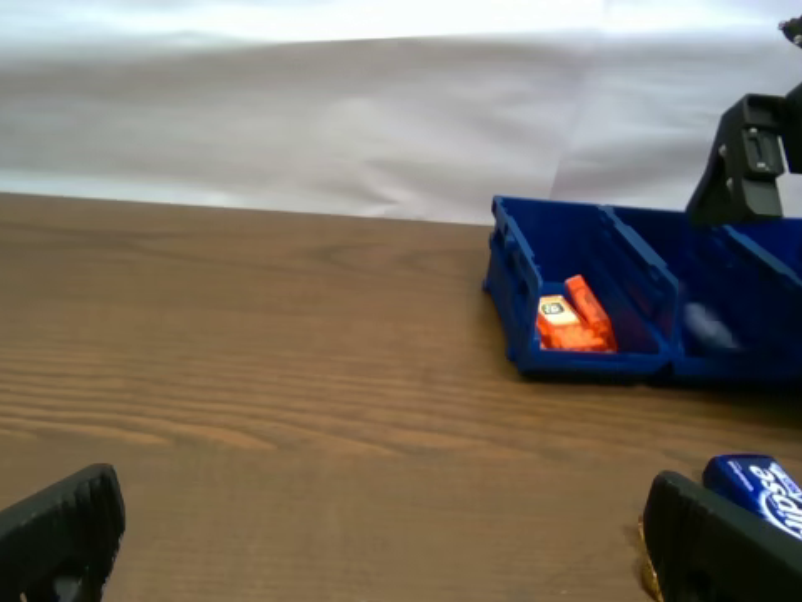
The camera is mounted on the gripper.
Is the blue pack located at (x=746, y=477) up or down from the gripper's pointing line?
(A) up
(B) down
(B)
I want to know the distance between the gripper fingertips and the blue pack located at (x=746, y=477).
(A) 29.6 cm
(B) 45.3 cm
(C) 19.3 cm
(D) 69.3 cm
(A)
